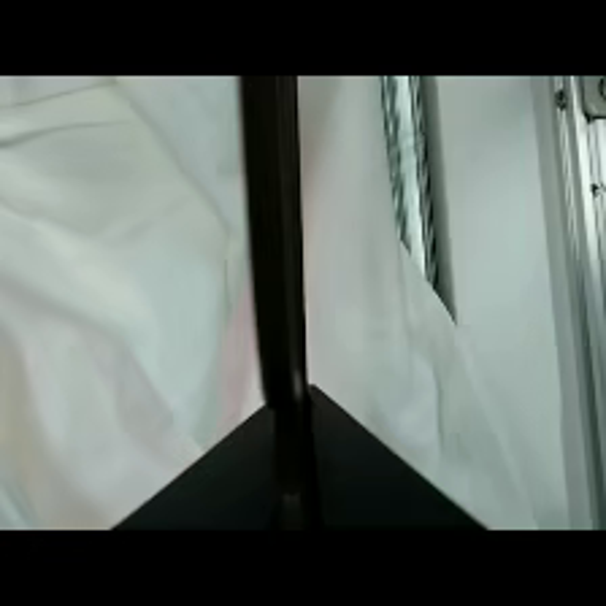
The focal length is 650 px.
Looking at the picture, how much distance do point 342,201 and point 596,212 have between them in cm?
15.6

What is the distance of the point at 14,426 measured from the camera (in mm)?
287

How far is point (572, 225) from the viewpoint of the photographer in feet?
1.215

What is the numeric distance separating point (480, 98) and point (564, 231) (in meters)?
0.089

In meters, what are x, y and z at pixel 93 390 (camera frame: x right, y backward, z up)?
(-0.086, -0.295, -0.035)

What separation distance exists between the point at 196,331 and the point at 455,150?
0.172 m

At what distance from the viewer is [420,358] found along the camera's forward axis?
13.39 inches

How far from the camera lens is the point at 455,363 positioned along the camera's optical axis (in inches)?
13.62

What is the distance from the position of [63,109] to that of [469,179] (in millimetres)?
211

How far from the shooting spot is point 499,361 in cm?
35.4

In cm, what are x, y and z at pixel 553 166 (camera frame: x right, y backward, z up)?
(15.4, -36.9, 8.4)

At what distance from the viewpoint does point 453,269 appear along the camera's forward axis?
13.70 inches

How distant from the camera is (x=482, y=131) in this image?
357mm

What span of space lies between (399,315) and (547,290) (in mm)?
93

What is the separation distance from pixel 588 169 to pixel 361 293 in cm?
15.9

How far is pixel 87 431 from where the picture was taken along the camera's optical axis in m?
0.294

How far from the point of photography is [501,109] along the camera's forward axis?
1.184 ft

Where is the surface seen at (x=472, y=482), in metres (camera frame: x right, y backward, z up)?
(0.101, -0.346, -0.090)
